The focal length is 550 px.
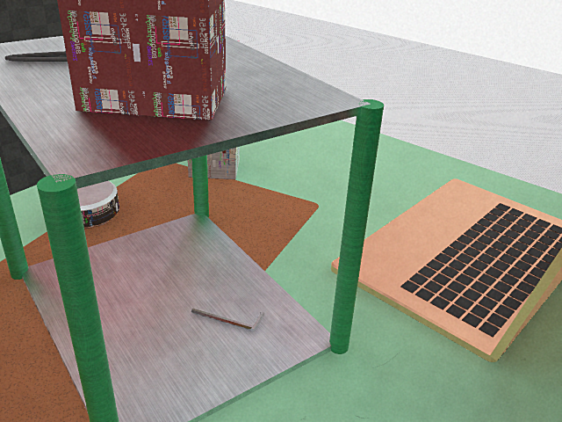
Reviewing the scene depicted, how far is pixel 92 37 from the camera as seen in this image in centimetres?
35.8

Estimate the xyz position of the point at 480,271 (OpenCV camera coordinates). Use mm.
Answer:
(237, 71, 657)

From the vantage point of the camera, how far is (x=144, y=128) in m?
0.367

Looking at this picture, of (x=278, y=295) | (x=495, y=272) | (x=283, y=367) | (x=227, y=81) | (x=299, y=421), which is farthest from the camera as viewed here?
(x=495, y=272)

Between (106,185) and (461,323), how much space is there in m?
0.479

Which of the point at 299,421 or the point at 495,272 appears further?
the point at 495,272

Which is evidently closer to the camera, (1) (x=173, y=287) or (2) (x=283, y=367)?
(2) (x=283, y=367)

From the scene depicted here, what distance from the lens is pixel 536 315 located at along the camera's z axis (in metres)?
0.613

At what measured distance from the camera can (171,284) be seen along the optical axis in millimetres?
621

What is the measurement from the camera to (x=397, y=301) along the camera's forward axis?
0.607 metres

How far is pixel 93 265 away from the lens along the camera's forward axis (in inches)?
25.39

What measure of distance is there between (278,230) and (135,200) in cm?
21.2

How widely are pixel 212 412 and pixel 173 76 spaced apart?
291mm

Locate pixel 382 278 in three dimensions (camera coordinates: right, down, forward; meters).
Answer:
(0.117, 0.078, 0.638)

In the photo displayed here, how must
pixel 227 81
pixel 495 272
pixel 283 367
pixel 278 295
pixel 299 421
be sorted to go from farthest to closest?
pixel 495 272, pixel 278 295, pixel 283 367, pixel 299 421, pixel 227 81

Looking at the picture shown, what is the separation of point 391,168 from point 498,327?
377mm

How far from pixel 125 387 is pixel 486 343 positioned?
0.353 meters

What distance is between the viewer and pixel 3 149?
1.114 m

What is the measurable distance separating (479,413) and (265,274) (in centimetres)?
26.6

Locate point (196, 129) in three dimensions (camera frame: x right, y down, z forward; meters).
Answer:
(-0.057, -0.054, 0.370)

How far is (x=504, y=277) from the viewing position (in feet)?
2.124

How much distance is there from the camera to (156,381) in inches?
19.89

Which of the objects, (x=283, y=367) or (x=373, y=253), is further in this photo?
(x=373, y=253)
